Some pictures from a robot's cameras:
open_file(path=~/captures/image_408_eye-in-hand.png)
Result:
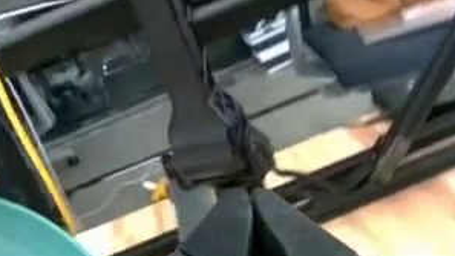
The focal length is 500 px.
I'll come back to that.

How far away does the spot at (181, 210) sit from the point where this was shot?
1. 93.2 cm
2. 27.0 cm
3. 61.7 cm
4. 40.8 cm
3. 61.7 cm
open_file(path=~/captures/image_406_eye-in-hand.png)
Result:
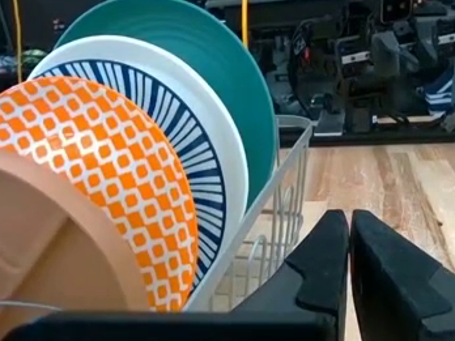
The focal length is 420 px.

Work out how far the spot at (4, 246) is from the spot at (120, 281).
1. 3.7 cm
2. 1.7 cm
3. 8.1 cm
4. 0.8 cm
3. 8.1 cm
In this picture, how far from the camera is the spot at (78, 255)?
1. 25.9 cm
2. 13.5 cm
1. 25.9 cm
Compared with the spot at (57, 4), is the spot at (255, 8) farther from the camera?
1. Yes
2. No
2. No
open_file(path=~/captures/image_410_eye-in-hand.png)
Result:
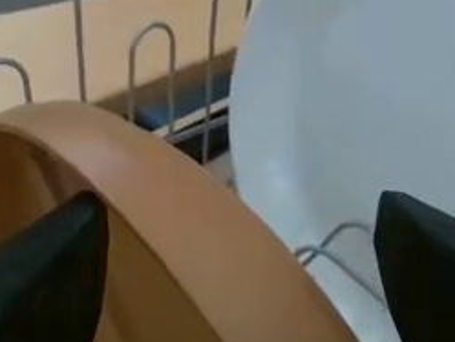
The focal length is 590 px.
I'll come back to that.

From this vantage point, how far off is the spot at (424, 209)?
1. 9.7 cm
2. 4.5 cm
1. 9.7 cm
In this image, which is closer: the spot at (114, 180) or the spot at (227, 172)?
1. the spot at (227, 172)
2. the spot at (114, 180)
2. the spot at (114, 180)
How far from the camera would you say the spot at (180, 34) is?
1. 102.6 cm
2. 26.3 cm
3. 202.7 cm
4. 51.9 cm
4. 51.9 cm
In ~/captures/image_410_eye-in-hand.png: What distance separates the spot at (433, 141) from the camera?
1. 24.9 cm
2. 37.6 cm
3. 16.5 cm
1. 24.9 cm
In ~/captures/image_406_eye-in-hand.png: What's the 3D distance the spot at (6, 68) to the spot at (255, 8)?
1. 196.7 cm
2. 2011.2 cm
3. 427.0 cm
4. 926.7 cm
1. 196.7 cm
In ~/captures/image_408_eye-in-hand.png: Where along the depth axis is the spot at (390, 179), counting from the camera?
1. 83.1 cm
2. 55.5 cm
2. 55.5 cm
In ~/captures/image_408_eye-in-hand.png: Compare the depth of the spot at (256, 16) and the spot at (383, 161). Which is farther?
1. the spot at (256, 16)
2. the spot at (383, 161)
1. the spot at (256, 16)
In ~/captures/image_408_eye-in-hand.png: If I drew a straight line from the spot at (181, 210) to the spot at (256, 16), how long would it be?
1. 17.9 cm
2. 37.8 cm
2. 37.8 cm
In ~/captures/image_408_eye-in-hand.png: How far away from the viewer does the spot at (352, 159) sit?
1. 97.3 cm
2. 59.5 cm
2. 59.5 cm
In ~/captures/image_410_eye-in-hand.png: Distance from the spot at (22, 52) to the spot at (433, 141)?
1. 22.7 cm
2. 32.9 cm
2. 32.9 cm
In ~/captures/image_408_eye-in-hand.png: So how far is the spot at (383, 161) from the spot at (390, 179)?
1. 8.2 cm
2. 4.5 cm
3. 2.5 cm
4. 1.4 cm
3. 2.5 cm
